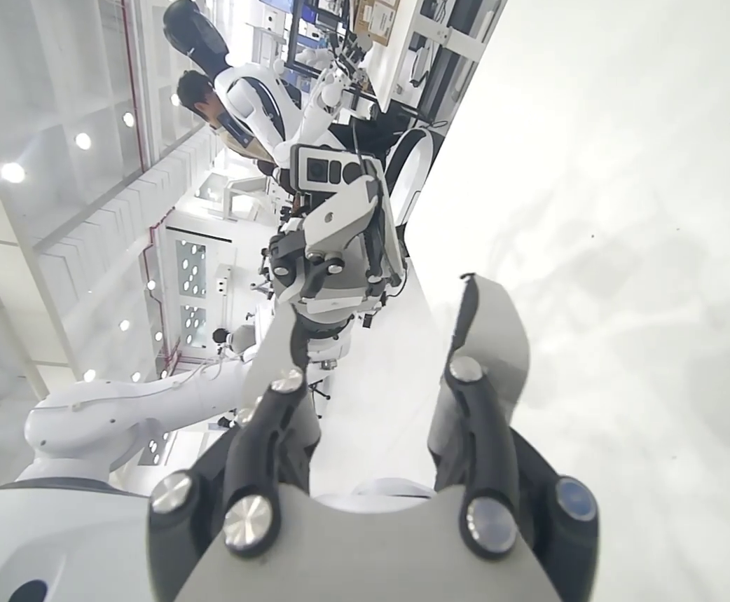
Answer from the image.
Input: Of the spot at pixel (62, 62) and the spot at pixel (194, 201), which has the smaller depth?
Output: the spot at pixel (62, 62)
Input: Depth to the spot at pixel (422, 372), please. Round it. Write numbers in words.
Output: seven feet
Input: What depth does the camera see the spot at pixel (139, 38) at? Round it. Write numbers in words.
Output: fourteen feet
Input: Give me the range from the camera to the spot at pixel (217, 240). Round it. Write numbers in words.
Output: seventeen feet
